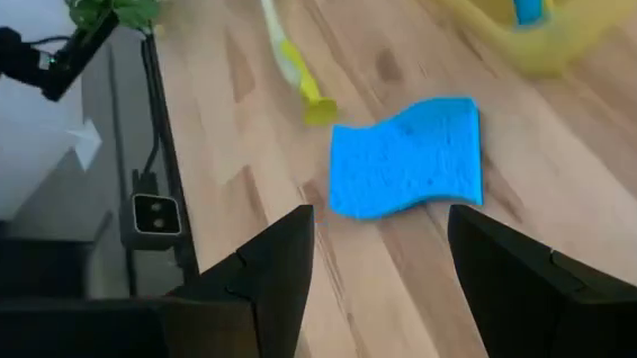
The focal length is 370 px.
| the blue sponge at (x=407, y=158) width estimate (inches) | 2.5 |
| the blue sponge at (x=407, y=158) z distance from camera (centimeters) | 24.5 |
